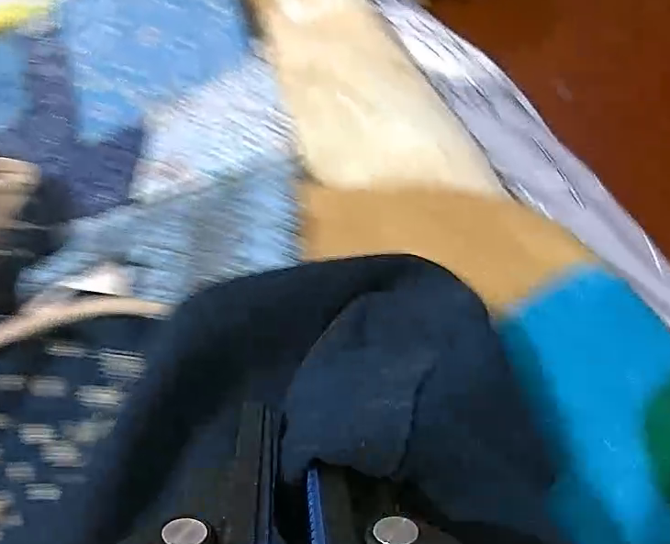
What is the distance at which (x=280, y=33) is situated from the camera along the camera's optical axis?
0.509 meters

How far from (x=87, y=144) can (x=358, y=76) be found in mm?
278

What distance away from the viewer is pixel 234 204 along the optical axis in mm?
310

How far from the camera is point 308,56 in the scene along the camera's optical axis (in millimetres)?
475

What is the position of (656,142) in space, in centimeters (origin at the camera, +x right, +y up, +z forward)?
(54.0, 21.4, 81.9)

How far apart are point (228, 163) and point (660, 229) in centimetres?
66.0

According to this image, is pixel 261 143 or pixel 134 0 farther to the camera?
pixel 134 0

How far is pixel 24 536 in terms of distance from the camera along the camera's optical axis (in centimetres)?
20.8

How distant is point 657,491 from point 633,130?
85.7 cm

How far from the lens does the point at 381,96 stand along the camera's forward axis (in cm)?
42.3

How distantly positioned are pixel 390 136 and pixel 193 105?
0.199 metres

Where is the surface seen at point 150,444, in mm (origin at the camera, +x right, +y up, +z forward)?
(-52, -49, 150)

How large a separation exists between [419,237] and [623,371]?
0.354 ft

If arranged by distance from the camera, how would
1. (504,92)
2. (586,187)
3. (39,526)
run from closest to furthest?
(39,526), (586,187), (504,92)

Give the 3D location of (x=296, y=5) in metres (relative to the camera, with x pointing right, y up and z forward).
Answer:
(-0.033, 0.267, 0.525)

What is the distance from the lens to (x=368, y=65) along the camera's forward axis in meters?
0.454

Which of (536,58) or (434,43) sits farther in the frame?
(536,58)

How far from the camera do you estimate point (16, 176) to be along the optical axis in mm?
402

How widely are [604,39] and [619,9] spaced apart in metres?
0.111

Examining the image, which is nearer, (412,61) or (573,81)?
(412,61)

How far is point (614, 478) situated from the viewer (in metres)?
0.164

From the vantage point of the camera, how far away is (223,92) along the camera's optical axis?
0.479m

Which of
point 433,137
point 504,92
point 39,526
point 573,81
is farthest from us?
point 573,81
